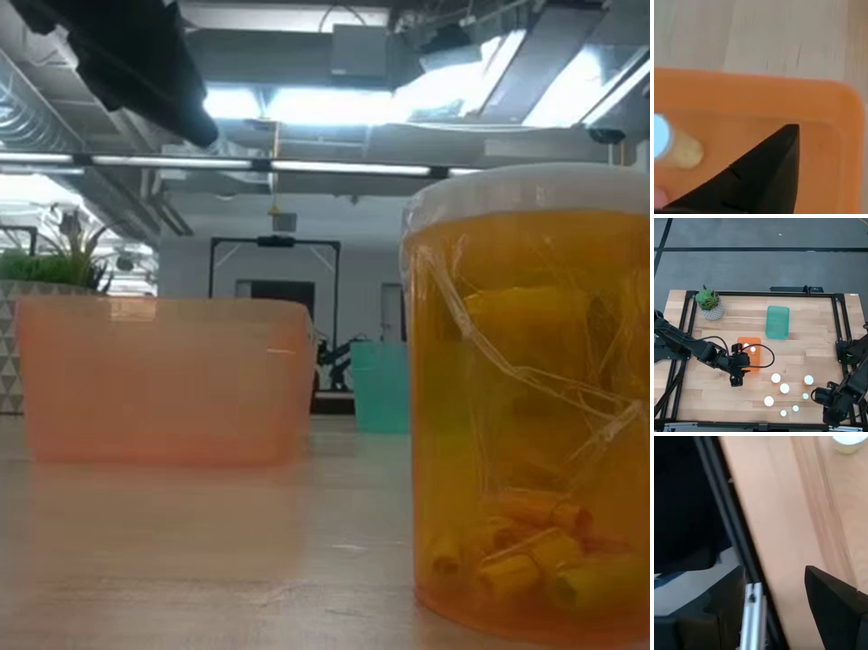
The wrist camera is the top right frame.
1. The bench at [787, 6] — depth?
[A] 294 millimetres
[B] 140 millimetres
[A]
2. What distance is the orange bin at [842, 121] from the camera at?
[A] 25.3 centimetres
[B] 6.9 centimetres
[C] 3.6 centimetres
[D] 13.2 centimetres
[A]
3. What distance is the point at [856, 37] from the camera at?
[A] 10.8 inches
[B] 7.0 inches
[A]
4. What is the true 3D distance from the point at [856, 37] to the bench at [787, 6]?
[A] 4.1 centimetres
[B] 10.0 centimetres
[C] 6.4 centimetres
[C]
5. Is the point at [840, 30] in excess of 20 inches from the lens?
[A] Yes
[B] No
[B]
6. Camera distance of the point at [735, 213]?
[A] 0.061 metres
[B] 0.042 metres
[A]
